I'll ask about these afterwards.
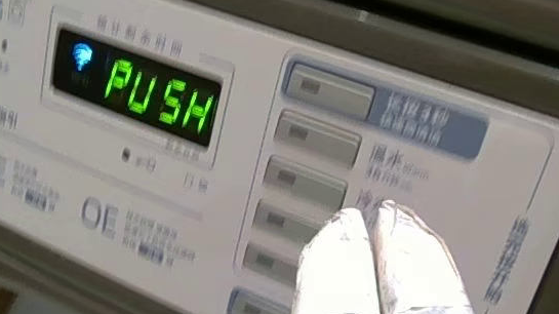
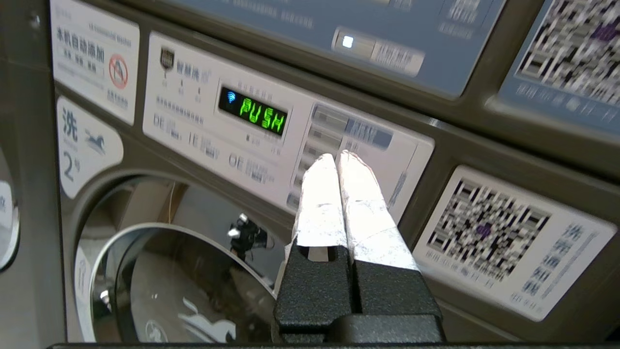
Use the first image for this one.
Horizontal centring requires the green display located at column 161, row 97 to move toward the right.
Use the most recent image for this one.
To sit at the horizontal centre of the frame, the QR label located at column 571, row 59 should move left.
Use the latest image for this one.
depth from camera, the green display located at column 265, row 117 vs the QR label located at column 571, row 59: farther
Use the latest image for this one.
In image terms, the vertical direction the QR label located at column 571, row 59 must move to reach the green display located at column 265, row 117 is down.
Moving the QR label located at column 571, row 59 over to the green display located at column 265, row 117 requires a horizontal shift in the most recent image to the left.
